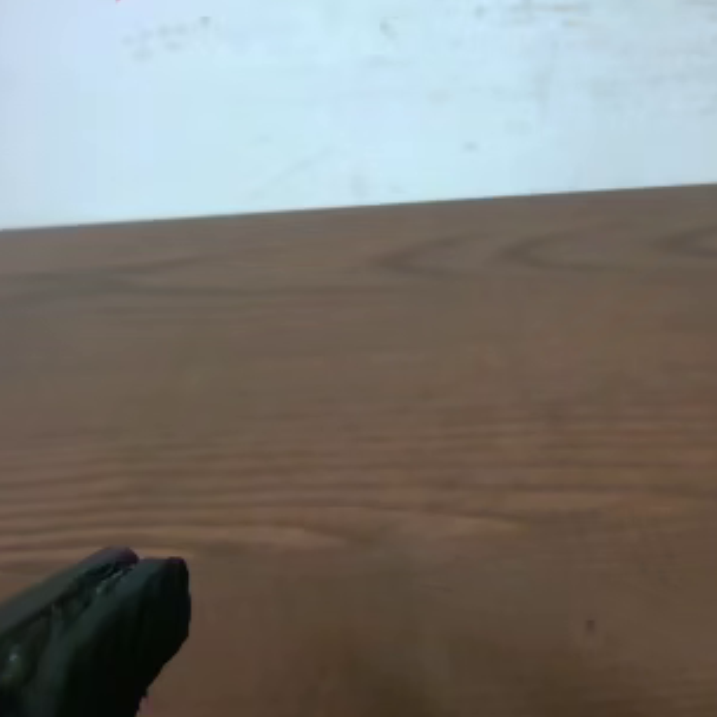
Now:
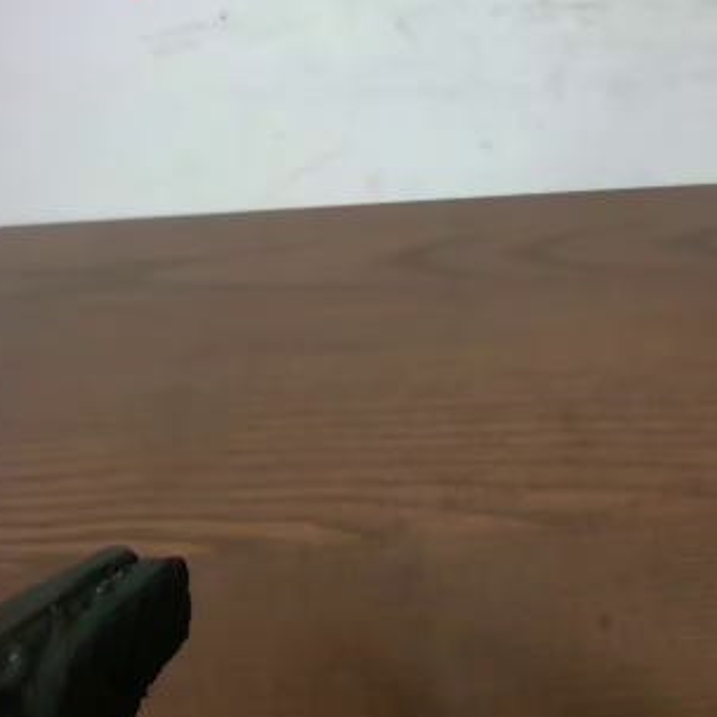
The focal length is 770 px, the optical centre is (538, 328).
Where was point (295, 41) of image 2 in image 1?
[279, 43]
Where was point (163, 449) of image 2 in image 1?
[148, 454]
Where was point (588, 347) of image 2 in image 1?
[574, 349]
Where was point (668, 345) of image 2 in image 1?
[654, 346]
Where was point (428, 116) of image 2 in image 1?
[413, 118]
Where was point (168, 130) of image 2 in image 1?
[151, 133]
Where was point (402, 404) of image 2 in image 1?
[388, 407]
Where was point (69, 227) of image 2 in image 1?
[51, 231]
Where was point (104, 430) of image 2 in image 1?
[88, 436]
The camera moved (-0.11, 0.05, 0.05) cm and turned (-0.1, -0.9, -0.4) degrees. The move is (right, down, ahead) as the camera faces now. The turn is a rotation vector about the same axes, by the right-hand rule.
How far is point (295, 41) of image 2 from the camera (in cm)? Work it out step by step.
Match in image 1: (279, 43)
Lens distortion: small
Corrected for the turn = (279, 43) rotated by (0.1, 0.9, 0.4) degrees = (294, 41)
Shift in x = 294 − 295 = -1 px, too small to triangulate
Estimated depth ≈ 54.9 cm
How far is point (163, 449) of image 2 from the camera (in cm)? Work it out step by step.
Match in image 1: (148, 454)
Lens distortion: small
Corrected for the turn = (148, 454) rotated by (0.1, 0.9, 0.4) degrees = (162, 449)
Shift in x = 162 − 163 = -1 px, too small to triangulate
Estimated depth ≈ 36.9 cm
